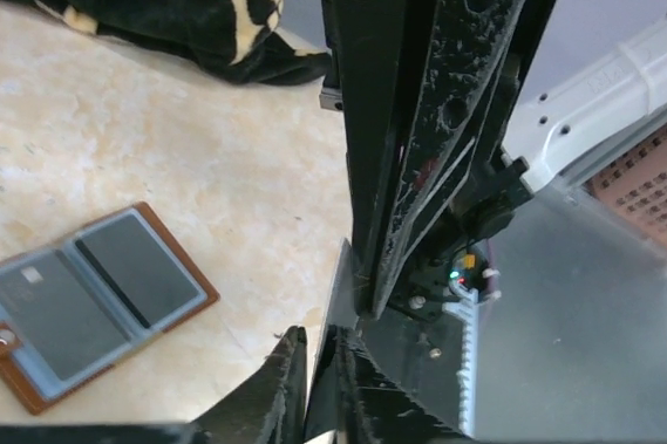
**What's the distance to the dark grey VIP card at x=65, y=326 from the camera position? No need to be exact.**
34 cm.

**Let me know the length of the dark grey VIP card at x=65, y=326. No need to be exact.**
9 cm.

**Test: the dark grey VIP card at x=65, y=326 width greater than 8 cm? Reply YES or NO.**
NO.

